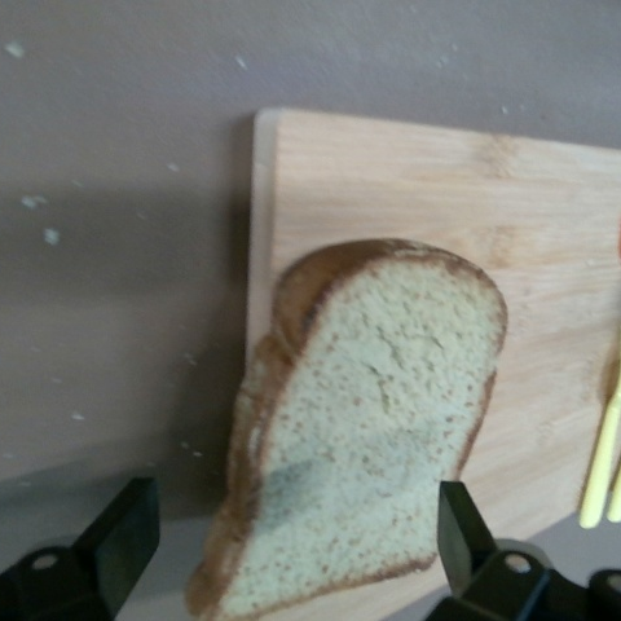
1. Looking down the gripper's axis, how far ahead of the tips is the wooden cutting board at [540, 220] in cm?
7.2 cm
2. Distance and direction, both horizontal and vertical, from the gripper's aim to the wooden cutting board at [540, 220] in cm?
10.4 cm to the right / 9.4 cm up
